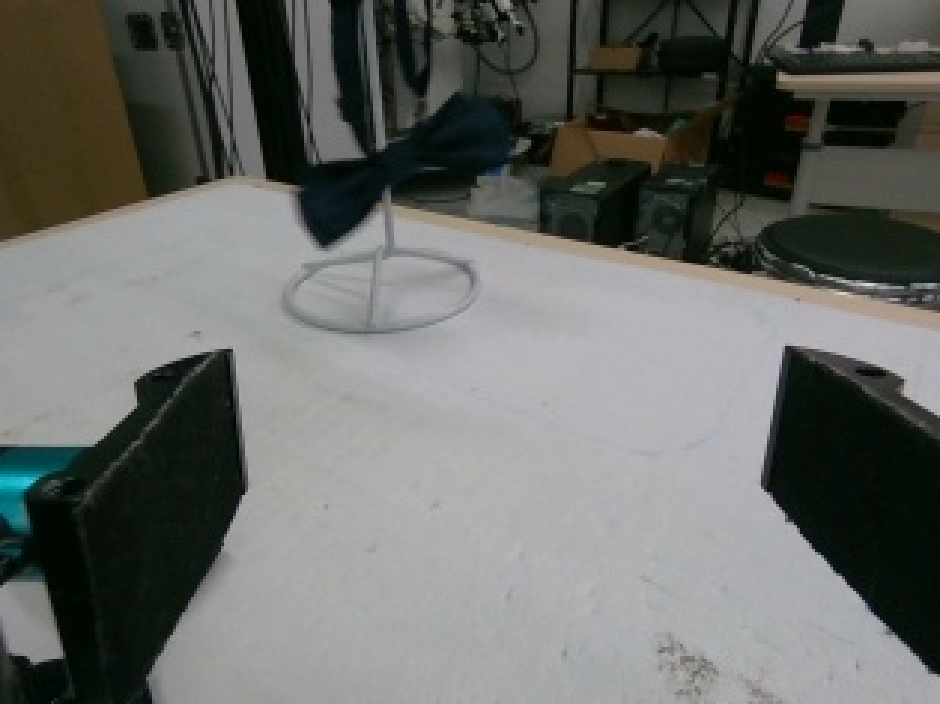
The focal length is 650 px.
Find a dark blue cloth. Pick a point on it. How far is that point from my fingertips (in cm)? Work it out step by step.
Where the fingertips would meet: pixel (486, 394), depth ~ 11.2 cm
Dark blue cloth: pixel (461, 141), depth ~ 33.2 cm
Ahead = object depth - fingertip depth = 33.2 - 11.2 = 22.0 cm
Right of the fingertips ~ 0.4 cm
Down from the fingertips ~ -11.7 cm
Total distance = sqrt(ahead**2 + right**2 + down**2) = sqrt(22.0**2 + 0.4**2 + (-11.7)**2) = 24.9 cm
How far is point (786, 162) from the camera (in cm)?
262.2
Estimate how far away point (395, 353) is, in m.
0.377
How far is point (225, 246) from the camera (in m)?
0.551
